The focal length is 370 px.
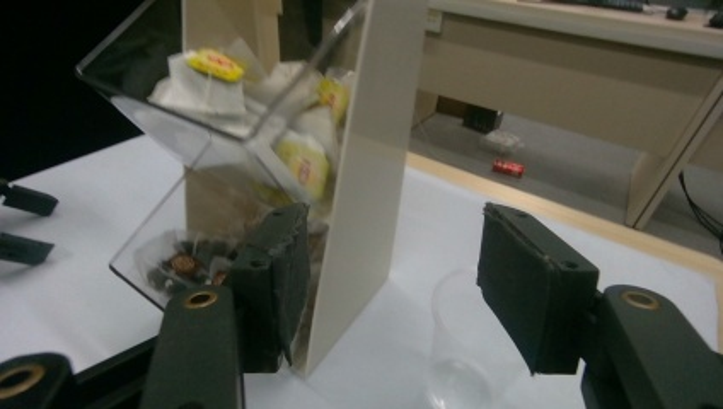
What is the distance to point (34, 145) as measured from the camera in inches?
32.10

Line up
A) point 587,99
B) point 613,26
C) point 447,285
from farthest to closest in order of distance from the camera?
point 587,99, point 613,26, point 447,285

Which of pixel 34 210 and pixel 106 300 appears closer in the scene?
pixel 106 300

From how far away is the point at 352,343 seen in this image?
0.972 ft

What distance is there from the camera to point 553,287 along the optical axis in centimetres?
6.9

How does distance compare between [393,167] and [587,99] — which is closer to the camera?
[393,167]

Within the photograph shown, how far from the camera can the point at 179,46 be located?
0.236m

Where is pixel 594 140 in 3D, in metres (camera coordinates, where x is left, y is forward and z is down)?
(-1.332, 2.103, -0.364)

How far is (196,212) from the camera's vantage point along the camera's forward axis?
0.956ft

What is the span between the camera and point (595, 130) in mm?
1391

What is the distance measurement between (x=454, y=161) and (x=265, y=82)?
1677mm

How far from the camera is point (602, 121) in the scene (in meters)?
1.364

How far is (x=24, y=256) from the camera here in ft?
1.074

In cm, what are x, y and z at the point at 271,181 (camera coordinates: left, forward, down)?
(4.4, 18.4, -1.1)

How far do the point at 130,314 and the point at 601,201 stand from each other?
180.0 cm

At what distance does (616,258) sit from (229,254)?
1.290 ft

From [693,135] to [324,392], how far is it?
1.547 metres
